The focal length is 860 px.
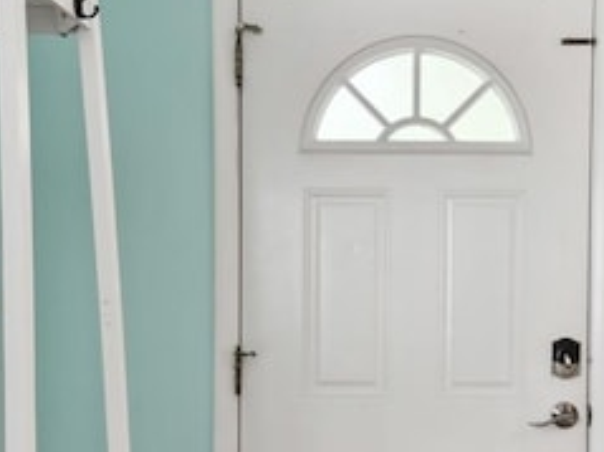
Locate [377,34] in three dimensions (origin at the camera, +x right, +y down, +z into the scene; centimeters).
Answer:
(20, -48, 219)

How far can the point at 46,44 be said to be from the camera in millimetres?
2296

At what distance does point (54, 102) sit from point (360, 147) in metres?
0.78

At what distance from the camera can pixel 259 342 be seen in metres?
2.18

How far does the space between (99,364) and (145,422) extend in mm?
187

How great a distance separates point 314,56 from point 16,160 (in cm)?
104

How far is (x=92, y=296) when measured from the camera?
7.40ft

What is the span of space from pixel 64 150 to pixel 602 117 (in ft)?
4.43

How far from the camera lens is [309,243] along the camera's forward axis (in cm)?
218

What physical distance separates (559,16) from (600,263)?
0.63 metres

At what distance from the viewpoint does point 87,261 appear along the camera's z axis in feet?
7.43

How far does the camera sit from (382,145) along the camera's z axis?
216 cm

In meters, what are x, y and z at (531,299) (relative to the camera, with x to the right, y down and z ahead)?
(0.58, 0.18, 2.09)

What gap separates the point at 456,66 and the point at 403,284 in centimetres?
56

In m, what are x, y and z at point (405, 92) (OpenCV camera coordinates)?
(0.27, -0.33, 2.19)

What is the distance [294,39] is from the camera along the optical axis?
222 cm

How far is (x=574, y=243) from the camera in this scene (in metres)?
2.08

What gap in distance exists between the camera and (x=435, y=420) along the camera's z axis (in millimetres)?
2102
